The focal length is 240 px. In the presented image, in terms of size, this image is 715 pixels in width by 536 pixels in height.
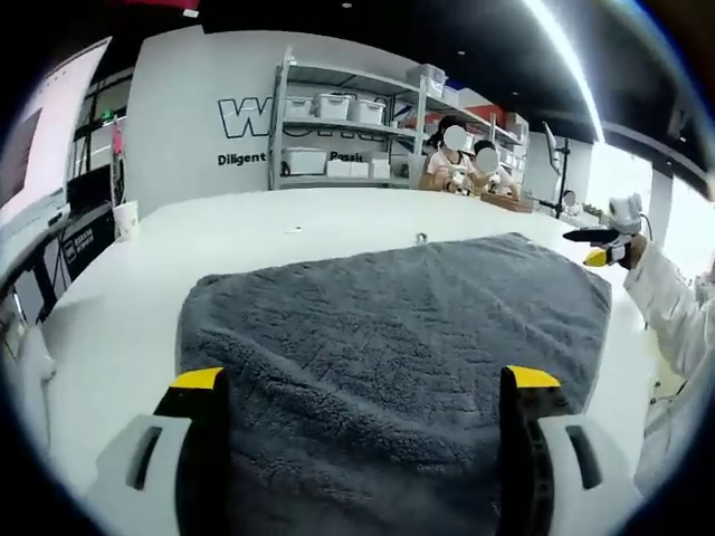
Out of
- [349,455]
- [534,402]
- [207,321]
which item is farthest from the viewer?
[207,321]

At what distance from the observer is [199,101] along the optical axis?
1529 millimetres

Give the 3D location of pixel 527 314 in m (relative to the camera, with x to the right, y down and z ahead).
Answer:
(0.192, 0.055, 0.221)

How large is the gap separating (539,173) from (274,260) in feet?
20.395

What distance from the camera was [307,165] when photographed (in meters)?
2.157

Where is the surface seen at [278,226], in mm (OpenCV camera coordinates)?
(-167, -82, 448)

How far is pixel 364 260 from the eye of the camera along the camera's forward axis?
1.033ft

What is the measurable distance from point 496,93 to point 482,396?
514.5 centimetres

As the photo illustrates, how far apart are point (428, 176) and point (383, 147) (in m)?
1.612

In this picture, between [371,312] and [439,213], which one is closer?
[371,312]

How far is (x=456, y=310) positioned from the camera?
0.225 metres

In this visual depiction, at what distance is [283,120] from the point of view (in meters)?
1.669

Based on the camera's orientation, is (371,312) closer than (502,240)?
Yes

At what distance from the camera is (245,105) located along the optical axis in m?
1.841

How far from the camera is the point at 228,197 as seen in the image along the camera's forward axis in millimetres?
760

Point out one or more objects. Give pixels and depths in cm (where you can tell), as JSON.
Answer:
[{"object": "grey towel", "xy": [391, 335], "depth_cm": 18.7}, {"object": "white table", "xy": [112, 324]}]

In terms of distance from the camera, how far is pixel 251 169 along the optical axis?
219.8 cm

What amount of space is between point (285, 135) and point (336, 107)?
0.762m
